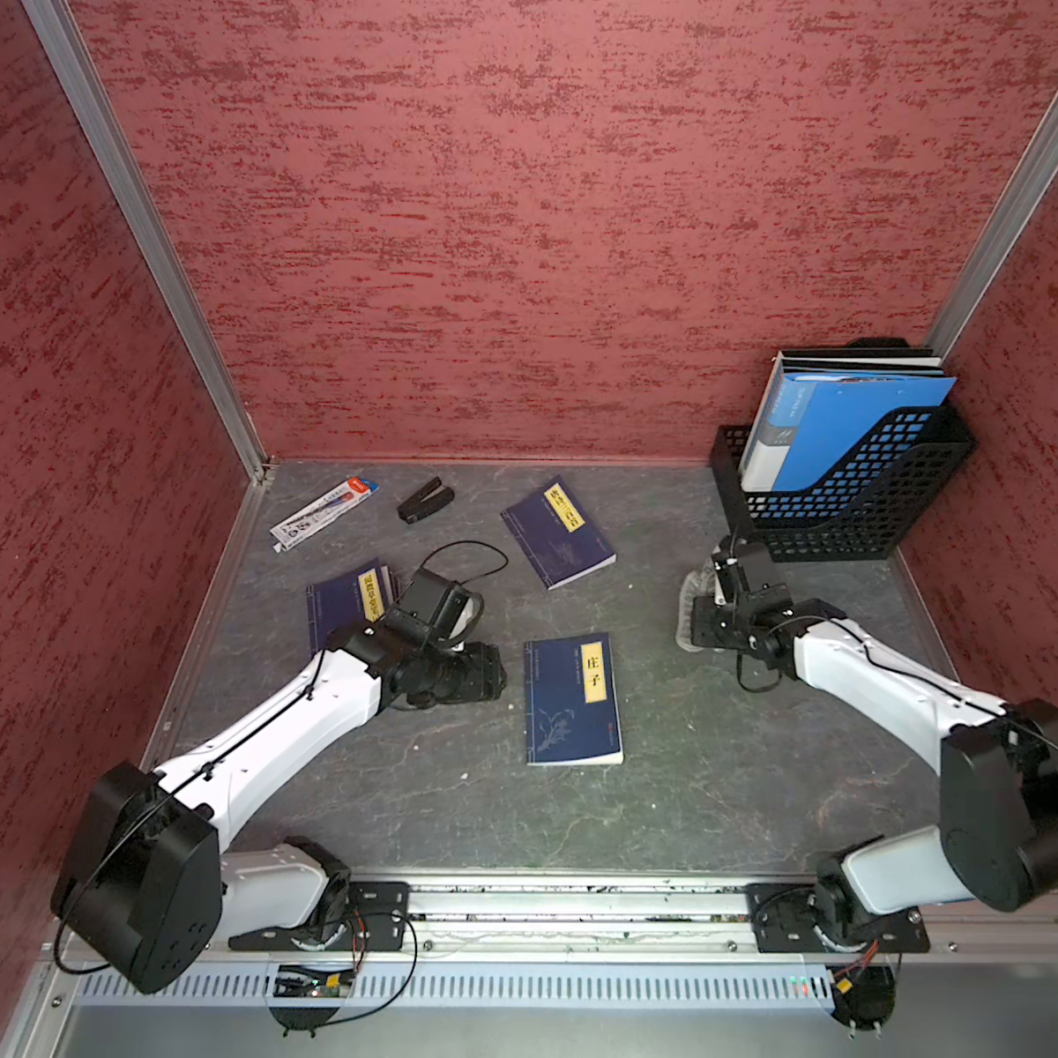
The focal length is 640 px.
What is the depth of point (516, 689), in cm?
94.3
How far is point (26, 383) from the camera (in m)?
0.71
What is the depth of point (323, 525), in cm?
113.0
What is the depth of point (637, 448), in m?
1.24
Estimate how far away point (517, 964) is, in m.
0.73
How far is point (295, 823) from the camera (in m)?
0.83
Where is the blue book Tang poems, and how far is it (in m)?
(559, 536), 1.112 m
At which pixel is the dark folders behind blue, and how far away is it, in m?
(860, 353), 1.071 m
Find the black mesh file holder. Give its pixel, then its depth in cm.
(880, 509), 100.0 cm
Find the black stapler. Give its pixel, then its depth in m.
(436, 495), 1.159 m
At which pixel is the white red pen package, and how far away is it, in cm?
(348, 493), 116.5 cm
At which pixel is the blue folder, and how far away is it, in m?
(810, 430), 0.972 m
